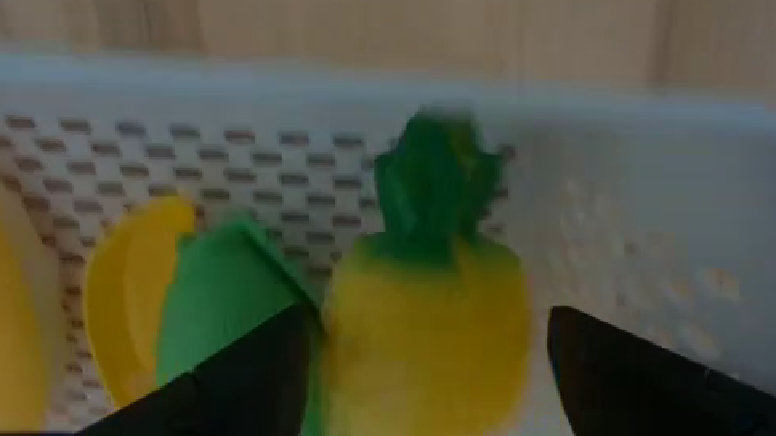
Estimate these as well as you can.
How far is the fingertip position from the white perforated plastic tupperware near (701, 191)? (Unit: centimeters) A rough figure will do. 9 centimeters
